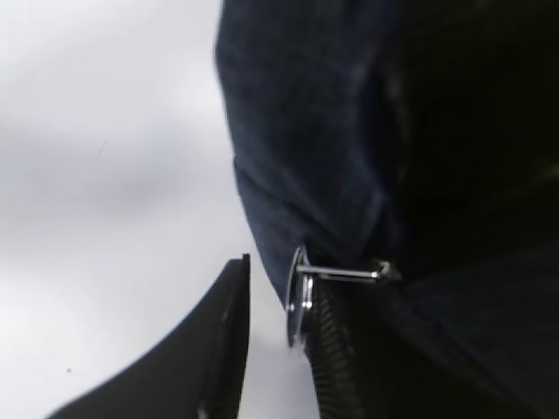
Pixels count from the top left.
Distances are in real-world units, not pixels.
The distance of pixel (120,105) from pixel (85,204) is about 6.6 cm.
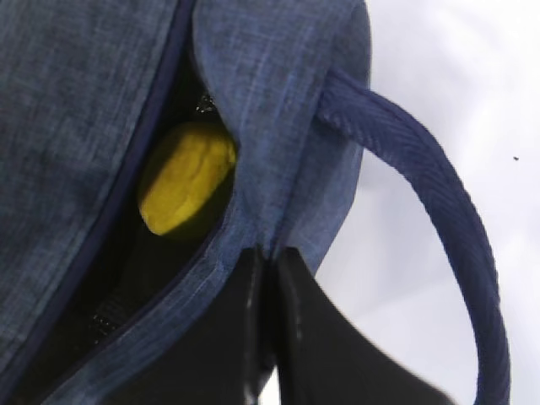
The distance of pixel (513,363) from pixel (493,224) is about 9.8 cm.
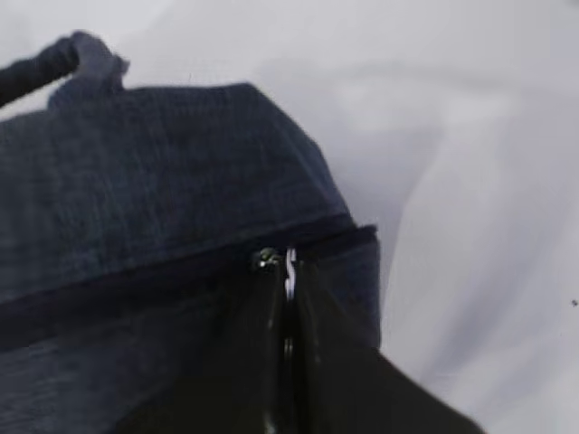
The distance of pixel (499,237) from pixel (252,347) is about 25.6 cm.
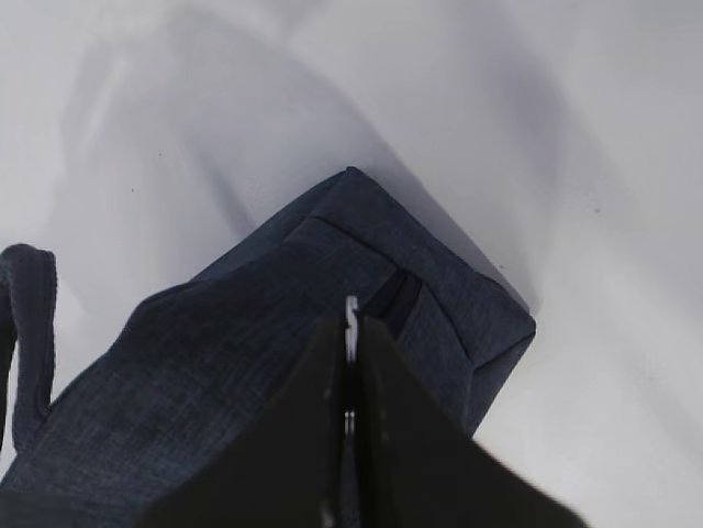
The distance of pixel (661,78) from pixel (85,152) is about 33.8 cm.
